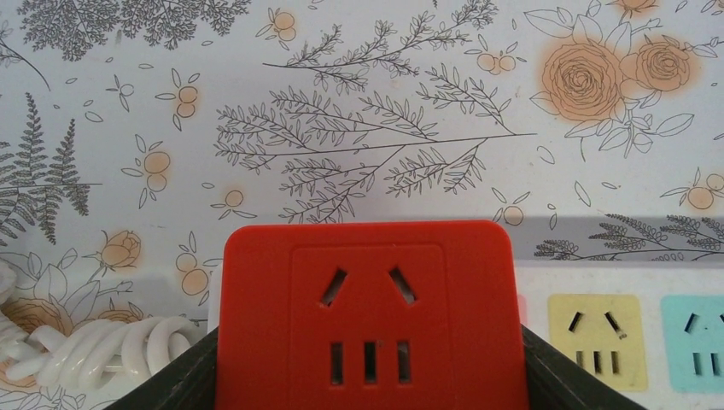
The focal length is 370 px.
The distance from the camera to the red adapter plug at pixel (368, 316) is 71 millimeters.
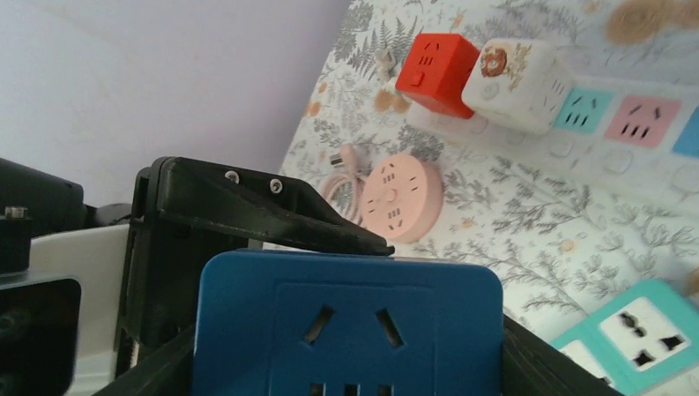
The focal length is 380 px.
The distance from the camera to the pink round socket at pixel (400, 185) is 428 millimeters.
